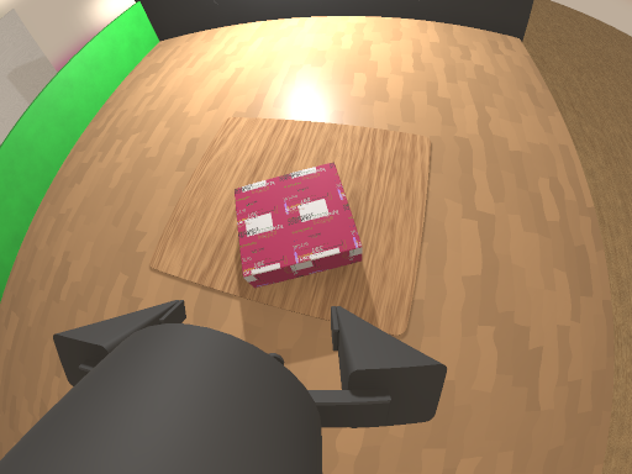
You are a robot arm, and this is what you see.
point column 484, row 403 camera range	10 inches
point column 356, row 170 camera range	16 inches
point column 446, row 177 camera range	16 inches
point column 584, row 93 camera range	58 inches
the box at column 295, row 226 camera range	13 inches
